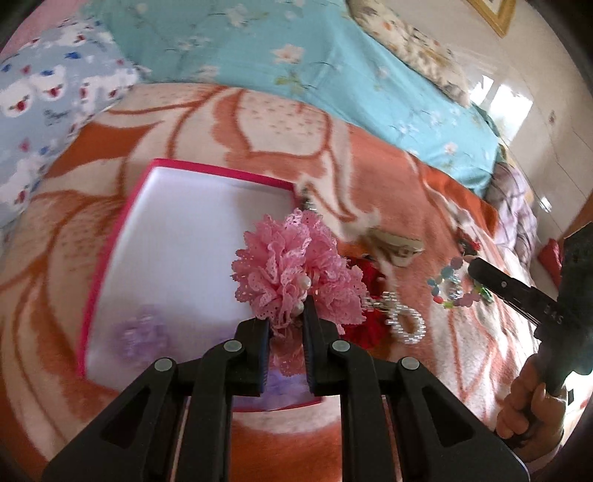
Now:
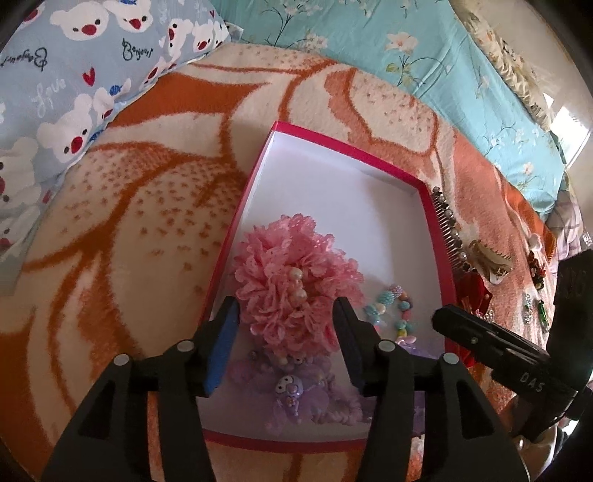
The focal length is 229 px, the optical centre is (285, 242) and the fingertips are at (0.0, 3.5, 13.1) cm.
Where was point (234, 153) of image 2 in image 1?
[126, 190]
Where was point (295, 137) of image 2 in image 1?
[172, 169]
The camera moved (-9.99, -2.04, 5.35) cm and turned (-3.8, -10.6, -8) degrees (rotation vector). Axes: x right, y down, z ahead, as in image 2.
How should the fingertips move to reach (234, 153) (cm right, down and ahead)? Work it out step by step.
In image 1: (126, 190)
Lens distortion: too large to triangulate
Estimated depth ≈ 22.3 cm
Right of the camera ≈ -5.3 cm
Down from the camera ≈ -9.4 cm
From the fingertips = (right, down, depth) − fingertips = (-5.3, -9.4, 22.3) − (0.0, 3.5, 13.1) = (-5.3, -12.9, 9.2) cm
Between the fingers? no
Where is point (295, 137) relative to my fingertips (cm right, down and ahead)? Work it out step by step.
In image 1: (172, 169)
Lens distortion: too large to triangulate
Estimated depth ≈ 24.2 cm
Right of the camera ≈ 1.1 cm
Down from the camera ≈ -12.0 cm
From the fingertips = (right, down, depth) − fingertips = (1.1, -12.0, 24.2) − (0.0, 3.5, 13.1) = (1.1, -15.5, 11.1) cm
Between the fingers? no
